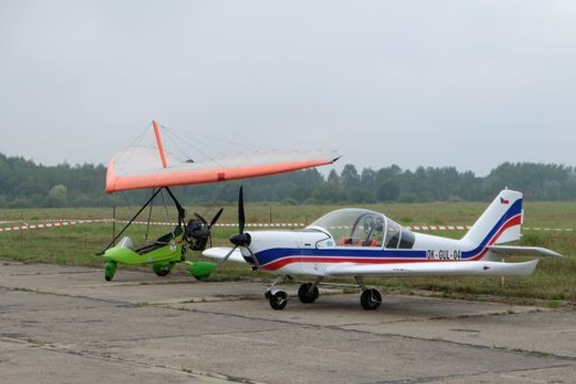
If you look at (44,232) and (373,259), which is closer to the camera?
(373,259)

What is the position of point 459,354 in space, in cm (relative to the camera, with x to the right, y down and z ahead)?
(187, 177, 1077)

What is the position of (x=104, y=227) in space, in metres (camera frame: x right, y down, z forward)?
(-8.28, 1.60, 44.84)

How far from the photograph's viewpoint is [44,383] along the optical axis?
8.88m

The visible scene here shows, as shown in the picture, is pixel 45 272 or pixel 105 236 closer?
pixel 45 272

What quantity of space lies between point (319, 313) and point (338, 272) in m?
0.80

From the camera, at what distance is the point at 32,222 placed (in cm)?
4900

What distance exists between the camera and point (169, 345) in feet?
37.1

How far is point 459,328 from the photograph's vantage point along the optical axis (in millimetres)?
12970

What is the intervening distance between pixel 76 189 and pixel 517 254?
5440cm

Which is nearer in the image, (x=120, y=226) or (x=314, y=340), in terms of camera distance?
(x=314, y=340)

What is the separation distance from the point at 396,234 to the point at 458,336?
367 cm

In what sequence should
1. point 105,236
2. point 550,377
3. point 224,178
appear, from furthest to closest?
1. point 105,236
2. point 224,178
3. point 550,377

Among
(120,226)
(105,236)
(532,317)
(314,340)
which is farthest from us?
(120,226)

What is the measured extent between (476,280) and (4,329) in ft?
31.9

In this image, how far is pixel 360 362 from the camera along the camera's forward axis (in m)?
10.1

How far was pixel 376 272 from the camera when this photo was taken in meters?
14.7

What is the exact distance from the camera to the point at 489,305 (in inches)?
621

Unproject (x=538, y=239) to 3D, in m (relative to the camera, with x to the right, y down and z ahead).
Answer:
(7.06, 1.33, 27.97)

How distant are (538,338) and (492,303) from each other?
4.04m

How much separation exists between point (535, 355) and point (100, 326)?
556cm

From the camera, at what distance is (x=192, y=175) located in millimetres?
20067

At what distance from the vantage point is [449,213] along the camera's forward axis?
74296mm
